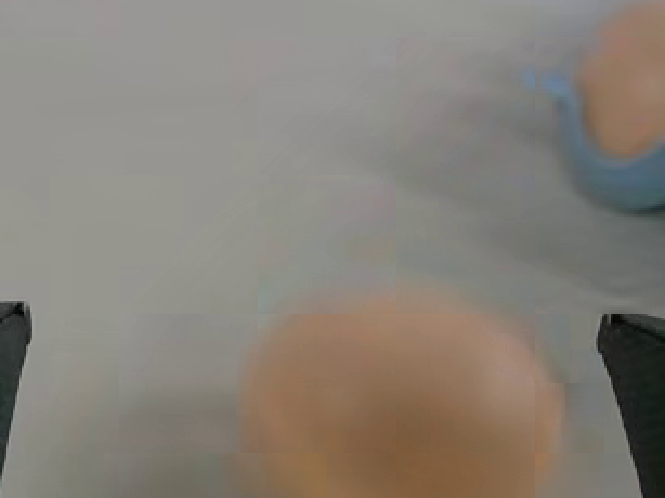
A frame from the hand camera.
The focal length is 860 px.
Depth estimate for pixel (644, 135), please. (in mm)
=> Close to 212 millimetres.
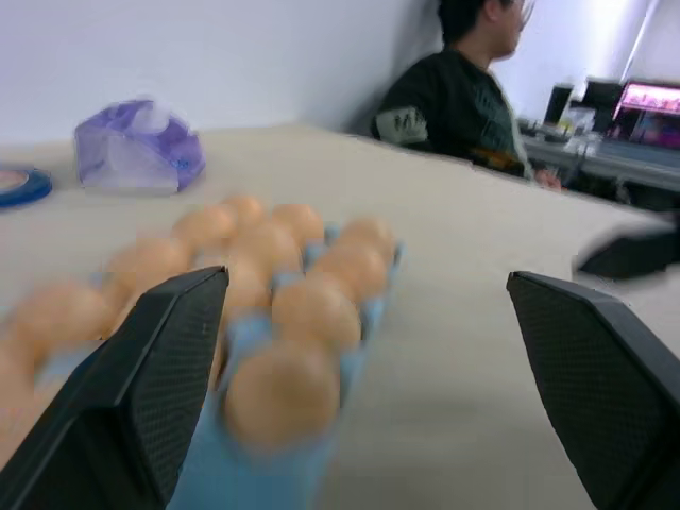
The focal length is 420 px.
Depth estimate for the person seen at (458, 90), please. (in mm)
=> Close to 953 millimetres.
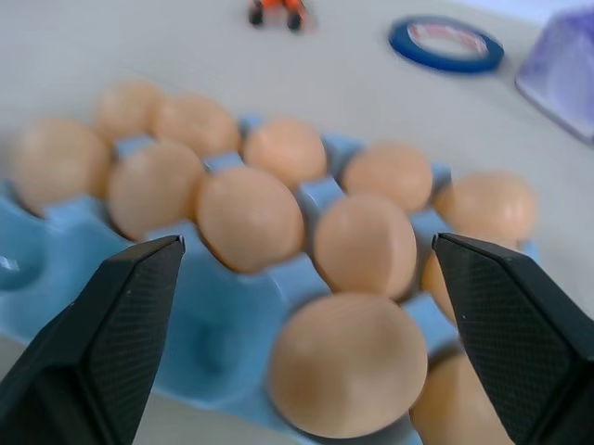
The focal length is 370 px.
Depth estimate for pixel (390, 47), please. (in mm)
=> Close to 410 millimetres.
